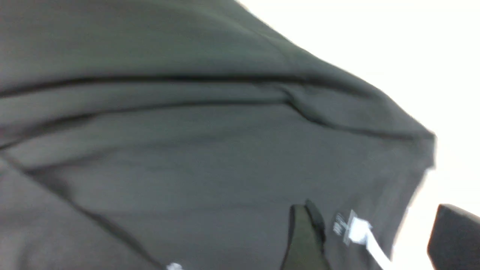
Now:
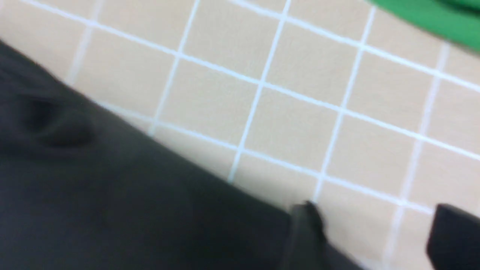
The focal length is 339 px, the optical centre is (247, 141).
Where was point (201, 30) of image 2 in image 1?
out of view
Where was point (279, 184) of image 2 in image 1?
out of view
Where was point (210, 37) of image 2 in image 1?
out of view
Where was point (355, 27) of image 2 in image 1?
out of view
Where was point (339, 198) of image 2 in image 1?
out of view
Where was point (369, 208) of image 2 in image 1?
out of view
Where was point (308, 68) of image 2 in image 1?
out of view
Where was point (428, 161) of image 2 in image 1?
out of view
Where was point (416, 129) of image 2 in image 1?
out of view
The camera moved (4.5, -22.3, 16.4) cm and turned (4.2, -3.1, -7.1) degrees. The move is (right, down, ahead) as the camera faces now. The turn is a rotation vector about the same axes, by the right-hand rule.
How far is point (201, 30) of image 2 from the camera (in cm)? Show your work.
In image 1: out of view, so can't triangulate
Depth by eye ≈ 17.7 cm
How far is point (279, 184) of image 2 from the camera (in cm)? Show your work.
In image 1: out of view, so can't triangulate
Depth by eye ≈ 17.2 cm
